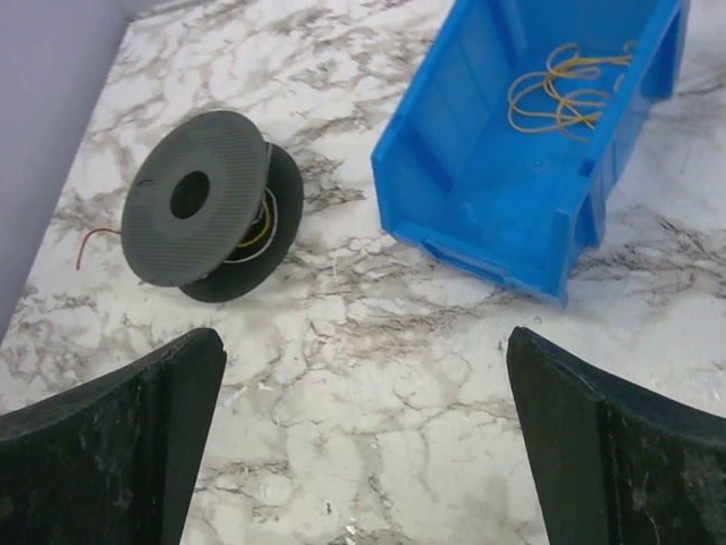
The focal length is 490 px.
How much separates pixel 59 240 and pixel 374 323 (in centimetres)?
54.7

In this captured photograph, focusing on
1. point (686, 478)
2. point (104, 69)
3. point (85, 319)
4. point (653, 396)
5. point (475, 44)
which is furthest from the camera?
point (104, 69)

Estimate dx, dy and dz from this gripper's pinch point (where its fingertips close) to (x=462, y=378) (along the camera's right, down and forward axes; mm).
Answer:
(79, 65, 242)

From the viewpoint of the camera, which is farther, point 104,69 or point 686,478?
point 104,69

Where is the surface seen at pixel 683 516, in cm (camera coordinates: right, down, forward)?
(4.1, 3.1, 6.1)

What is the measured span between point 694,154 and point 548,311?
16.1 cm

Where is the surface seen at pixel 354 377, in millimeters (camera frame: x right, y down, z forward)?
(-7, 93, 435)

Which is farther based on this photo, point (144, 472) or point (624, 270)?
point (624, 270)

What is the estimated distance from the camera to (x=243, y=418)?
0.478 meters

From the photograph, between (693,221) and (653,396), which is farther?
(693,221)

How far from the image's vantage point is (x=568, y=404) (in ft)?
0.321

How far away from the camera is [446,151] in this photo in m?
0.415

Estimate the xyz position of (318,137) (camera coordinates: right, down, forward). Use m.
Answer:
(-0.049, -0.149, 0.549)

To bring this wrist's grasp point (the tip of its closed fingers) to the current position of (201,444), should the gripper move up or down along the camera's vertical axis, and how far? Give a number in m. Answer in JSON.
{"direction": "down", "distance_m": 0.026}

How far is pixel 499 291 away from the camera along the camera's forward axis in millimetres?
398

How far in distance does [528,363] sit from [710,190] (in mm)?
318

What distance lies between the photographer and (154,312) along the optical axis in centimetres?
58.5

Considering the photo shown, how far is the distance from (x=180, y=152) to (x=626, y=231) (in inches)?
17.65

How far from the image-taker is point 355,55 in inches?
22.23

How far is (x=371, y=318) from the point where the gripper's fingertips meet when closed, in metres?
0.298

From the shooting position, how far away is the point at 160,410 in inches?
4.30

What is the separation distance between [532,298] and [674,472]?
0.335 metres

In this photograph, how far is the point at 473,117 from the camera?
0.429 metres

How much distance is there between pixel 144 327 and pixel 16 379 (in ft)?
0.792

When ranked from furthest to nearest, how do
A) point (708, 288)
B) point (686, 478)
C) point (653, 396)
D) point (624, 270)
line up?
1. point (624, 270)
2. point (708, 288)
3. point (653, 396)
4. point (686, 478)

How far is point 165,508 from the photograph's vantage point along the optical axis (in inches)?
4.37

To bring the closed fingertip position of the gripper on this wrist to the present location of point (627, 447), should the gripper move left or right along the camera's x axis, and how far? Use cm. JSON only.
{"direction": "right", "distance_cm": 4.1}
